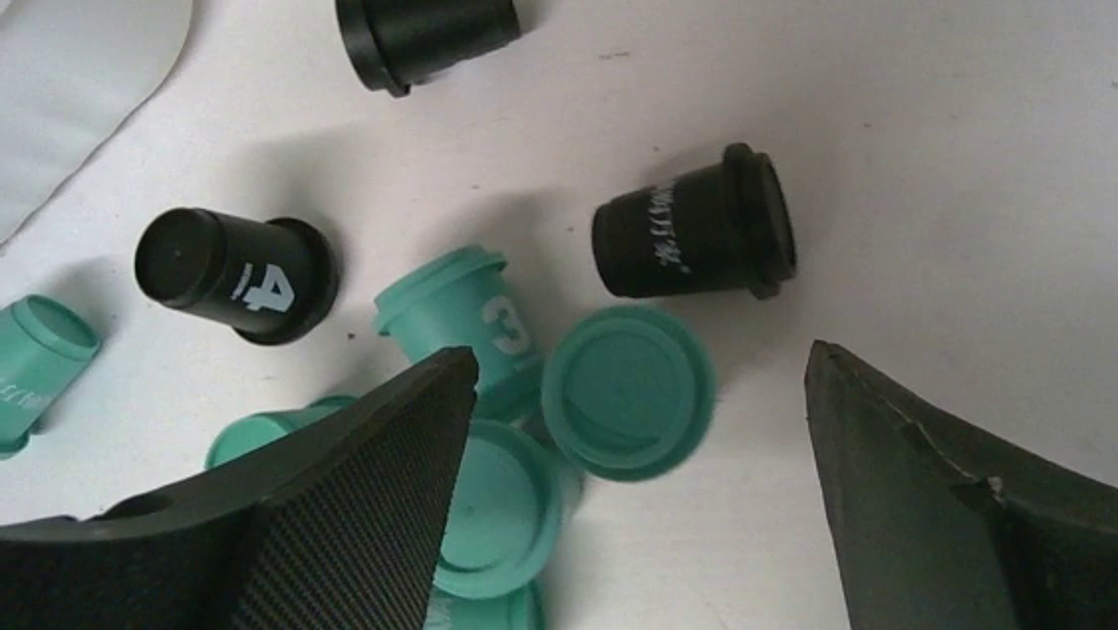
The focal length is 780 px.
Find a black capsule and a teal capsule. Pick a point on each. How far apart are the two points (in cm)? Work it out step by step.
Black capsule: at (233, 275), depth ~ 18.9 cm
Teal capsule: at (463, 315), depth ~ 18.0 cm
Offset across the image ~ 5.9 cm
Depth offset = 18.9 - 18.0 = 0.9 cm
Total distance = sqrt(offset across the image**2 + depth offset**2) = sqrt(5.9**2 + 0.9**2) = 6.0 cm
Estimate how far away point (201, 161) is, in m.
0.239
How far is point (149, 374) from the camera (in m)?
0.232
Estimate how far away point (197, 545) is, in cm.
6.1
